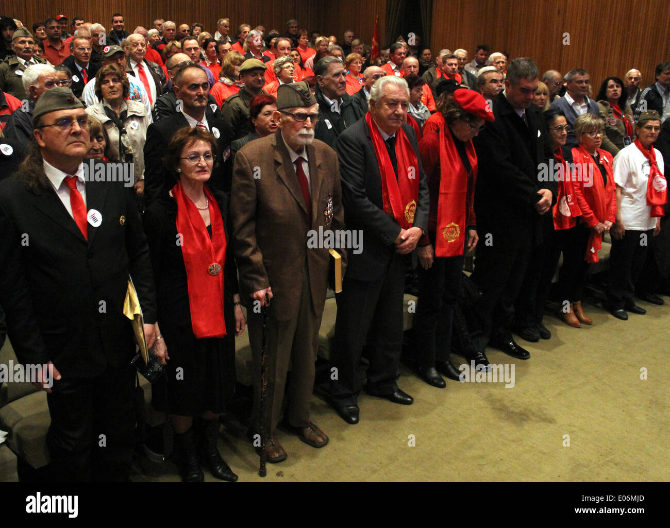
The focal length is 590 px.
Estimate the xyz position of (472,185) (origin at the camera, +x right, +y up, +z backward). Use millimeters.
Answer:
(846, 486, -3660)

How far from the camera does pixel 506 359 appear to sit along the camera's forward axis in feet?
13.4

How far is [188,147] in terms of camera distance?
2.47 metres

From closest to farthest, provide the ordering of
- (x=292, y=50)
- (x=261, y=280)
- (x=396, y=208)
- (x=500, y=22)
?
(x=261, y=280) < (x=396, y=208) < (x=292, y=50) < (x=500, y=22)

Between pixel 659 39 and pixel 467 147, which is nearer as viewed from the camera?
pixel 467 147

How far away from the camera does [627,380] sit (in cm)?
386

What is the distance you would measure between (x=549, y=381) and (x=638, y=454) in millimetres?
785

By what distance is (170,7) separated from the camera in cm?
1227

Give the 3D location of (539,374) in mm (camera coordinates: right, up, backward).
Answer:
(1344, -724, -3900)

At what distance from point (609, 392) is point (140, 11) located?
11450 mm

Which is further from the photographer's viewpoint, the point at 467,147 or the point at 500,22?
the point at 500,22

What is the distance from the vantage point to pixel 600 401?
3.59m

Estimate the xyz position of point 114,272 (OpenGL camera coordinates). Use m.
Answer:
(-0.84, -0.03, -2.25)

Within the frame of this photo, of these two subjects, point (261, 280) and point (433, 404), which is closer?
point (261, 280)

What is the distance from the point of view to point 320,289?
294 centimetres

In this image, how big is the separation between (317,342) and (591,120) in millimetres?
2935

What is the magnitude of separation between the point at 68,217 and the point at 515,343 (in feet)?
10.3

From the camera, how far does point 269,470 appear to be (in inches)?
112

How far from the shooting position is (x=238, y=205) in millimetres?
2736

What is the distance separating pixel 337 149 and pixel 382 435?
5.12 feet

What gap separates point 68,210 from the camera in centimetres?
217

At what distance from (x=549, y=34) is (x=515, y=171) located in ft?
23.0

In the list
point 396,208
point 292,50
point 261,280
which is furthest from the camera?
point 292,50
